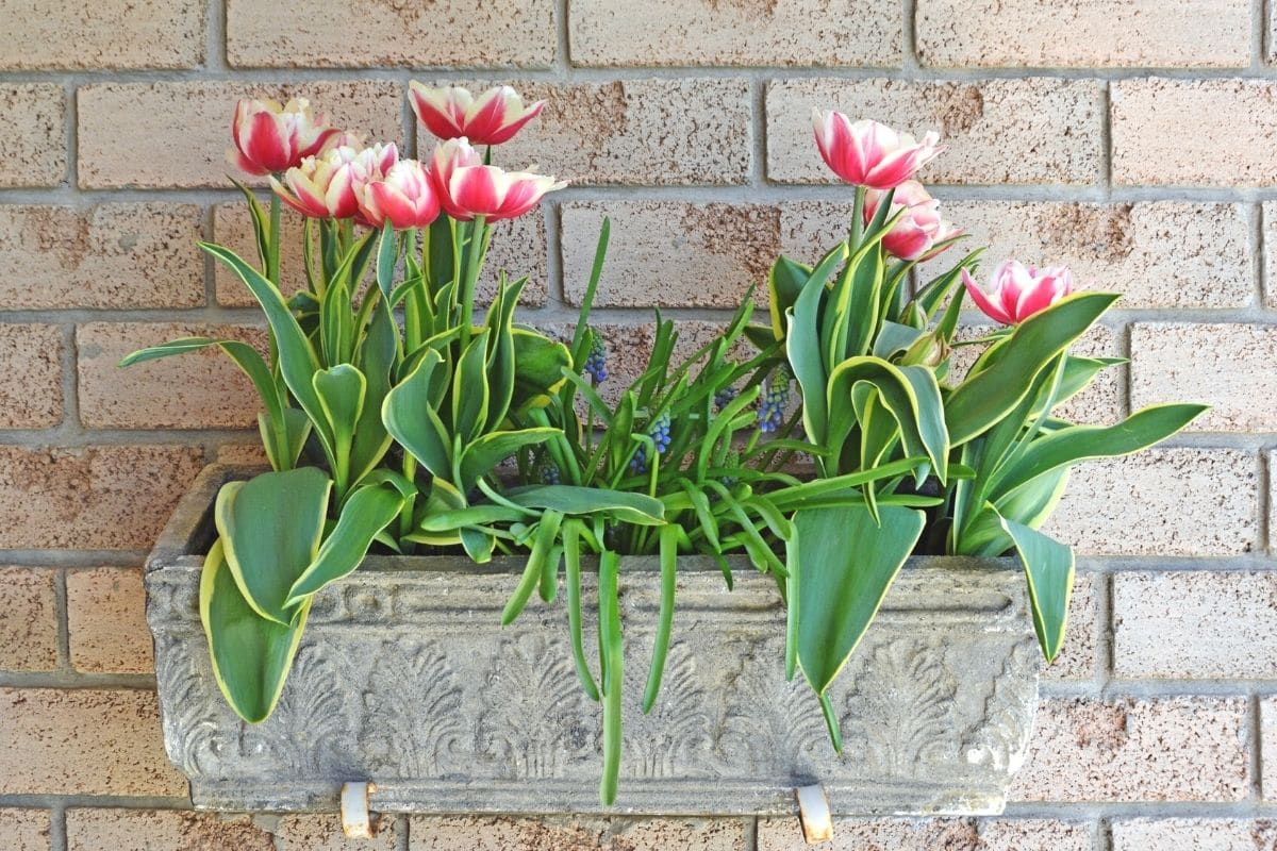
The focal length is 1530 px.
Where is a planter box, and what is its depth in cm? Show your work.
Pixel: (535, 721)
Endpoints: (159, 683), (1033, 702)
Span in the image = √((1033 − 159)² + (702 − 683)²) = 874 px
Real span ≈ 54.1 cm
Depth = focal length × real span ÷ span in the image = 1530 × 54.1 ÷ 874 = 94.7 cm
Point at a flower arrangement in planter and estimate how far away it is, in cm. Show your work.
Pixel: (637, 459)
Endpoints: (132, 359), (1181, 428)
Span in the image = √((1181 − 132)² + (428 − 359)²) = 1051 px
Real span ≈ 65.1 cm
Depth = focal length × real span ÷ span in the image = 1530 × 65.1 ÷ 1051 = 94.8 cm
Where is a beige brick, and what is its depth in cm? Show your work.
Pixel: (963, 122)
Endpoints: (768, 120), (1100, 135)
Span in the image = √((1100 − 768)² + (135 − 120)²) = 332 px
Real span ≈ 24.7 cm
Depth = focal length × real span ÷ span in the image = 1530 × 24.7 ÷ 332 = 113.8 cm
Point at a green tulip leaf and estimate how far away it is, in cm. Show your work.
Pixel: (244, 641)
Endpoints: (211, 548), (269, 714)
Span in the image = √((269 − 211)² + (714 − 548)²) = 176 px
Real span ≈ 10.5 cm
Depth = focal length × real span ÷ span in the image = 1530 × 10.5 ÷ 176 = 91.3 cm
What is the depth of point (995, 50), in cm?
113.1
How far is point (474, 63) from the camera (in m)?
1.13
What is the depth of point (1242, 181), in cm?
113.9
